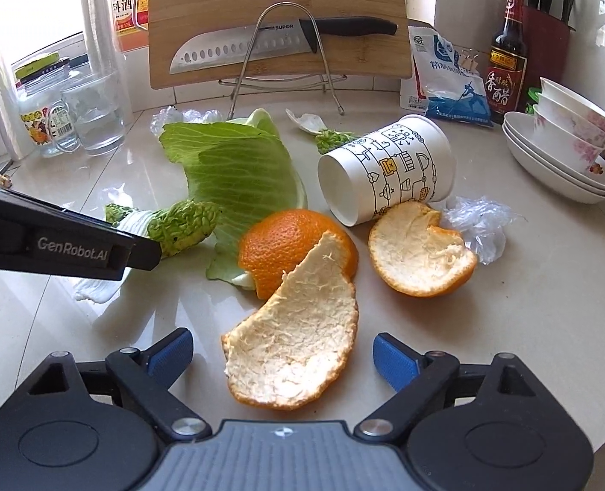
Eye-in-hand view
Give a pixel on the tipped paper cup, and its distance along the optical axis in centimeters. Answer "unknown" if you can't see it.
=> (384, 169), 19cm
